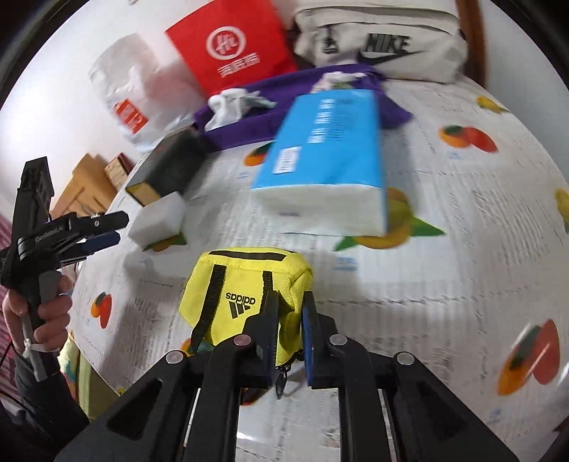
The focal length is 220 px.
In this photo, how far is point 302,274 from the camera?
0.118m

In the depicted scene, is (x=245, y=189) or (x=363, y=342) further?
(x=245, y=189)

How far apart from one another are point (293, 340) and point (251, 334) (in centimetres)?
3.8

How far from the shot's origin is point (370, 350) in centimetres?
11.8

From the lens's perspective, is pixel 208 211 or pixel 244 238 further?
pixel 208 211

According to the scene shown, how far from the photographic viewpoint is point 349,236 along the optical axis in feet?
0.543

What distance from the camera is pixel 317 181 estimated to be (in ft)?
0.423

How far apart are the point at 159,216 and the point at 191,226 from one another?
0.043 meters

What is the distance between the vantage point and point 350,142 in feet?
0.448

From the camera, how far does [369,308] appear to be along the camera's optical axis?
0.132 meters

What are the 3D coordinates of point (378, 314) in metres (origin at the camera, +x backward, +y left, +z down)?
(-0.128, -0.058, 0.047)

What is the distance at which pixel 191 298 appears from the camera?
13.6 cm

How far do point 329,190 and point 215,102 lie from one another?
302mm

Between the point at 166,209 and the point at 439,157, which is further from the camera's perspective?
the point at 166,209

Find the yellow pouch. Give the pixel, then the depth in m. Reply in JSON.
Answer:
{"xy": [235, 284], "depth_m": 0.126}

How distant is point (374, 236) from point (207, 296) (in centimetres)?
12.7

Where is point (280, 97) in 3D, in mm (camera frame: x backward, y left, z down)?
(-357, 17, -278)

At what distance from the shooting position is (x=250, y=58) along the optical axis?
1.128 ft
